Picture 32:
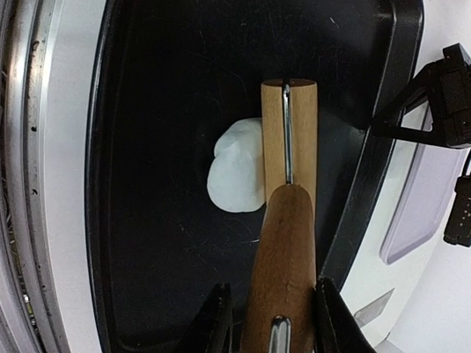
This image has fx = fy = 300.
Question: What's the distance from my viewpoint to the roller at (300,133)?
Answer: approx. 15.5 cm

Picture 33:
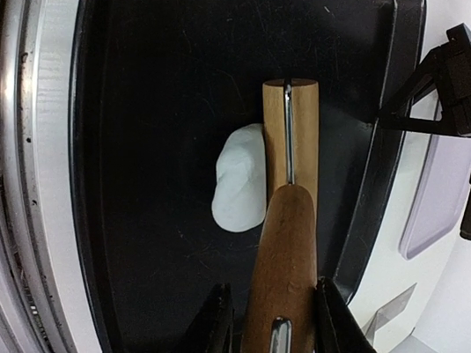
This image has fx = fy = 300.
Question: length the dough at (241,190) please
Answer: approx. 5.9 cm

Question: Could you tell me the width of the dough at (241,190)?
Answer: approx. 2.7 cm

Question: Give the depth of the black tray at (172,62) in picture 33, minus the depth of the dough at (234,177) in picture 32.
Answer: -2.7 cm

